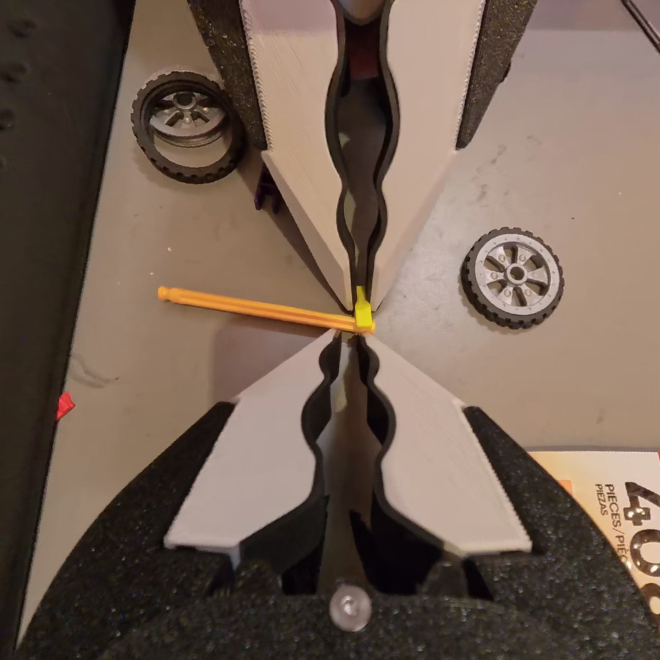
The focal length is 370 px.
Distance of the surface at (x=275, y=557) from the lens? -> Looks like 6.5 cm.
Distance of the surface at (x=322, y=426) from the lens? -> Looks like 10.4 cm.
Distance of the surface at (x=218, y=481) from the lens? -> Looks like 7.2 cm.
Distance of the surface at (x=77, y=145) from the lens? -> Looks like 16.6 cm.
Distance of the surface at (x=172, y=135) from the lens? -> Looks like 17.6 cm.
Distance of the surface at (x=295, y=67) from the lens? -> Looks like 11.2 cm.
